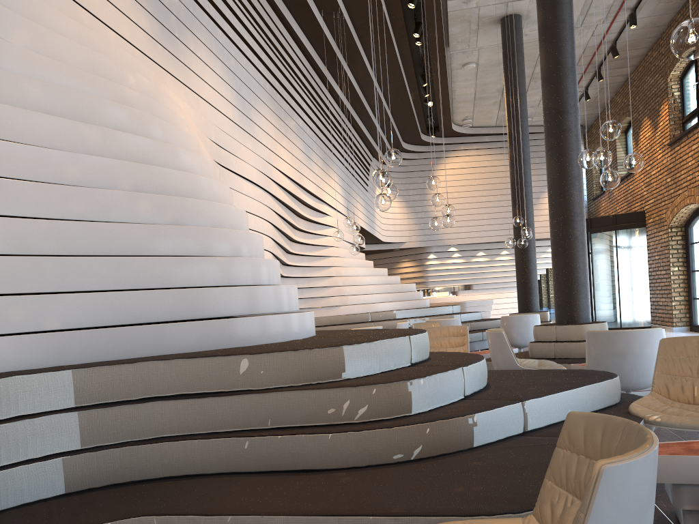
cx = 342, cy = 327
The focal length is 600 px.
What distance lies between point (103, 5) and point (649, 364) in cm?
459

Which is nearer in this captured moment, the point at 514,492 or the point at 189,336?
the point at 514,492

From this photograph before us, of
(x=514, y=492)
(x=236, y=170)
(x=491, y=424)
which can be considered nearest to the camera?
(x=514, y=492)

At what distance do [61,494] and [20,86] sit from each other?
1.95m

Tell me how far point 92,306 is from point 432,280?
56.0 feet

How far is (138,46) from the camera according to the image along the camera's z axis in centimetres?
438

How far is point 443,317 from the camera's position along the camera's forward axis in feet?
39.8

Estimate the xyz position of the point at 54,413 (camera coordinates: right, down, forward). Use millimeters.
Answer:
(-1234, 370, 2584)

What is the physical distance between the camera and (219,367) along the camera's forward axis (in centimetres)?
281

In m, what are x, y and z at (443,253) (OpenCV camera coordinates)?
(3.21, -2.35, 19.19)

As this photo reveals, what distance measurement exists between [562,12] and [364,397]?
563 centimetres

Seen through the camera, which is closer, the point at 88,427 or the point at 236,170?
the point at 88,427

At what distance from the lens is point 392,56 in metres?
11.6

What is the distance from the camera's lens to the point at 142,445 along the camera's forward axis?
106 inches

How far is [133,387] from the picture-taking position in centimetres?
275

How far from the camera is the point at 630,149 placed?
16.0 metres

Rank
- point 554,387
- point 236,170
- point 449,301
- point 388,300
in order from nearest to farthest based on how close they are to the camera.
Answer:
point 554,387, point 236,170, point 388,300, point 449,301

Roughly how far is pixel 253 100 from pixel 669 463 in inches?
231

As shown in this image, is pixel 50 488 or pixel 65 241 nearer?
pixel 50 488

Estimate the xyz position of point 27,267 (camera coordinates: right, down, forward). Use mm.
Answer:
(-1455, -274, 2781)

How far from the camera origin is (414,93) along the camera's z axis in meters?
14.2

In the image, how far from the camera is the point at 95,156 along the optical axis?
10.3ft

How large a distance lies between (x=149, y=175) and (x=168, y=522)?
2.02 metres
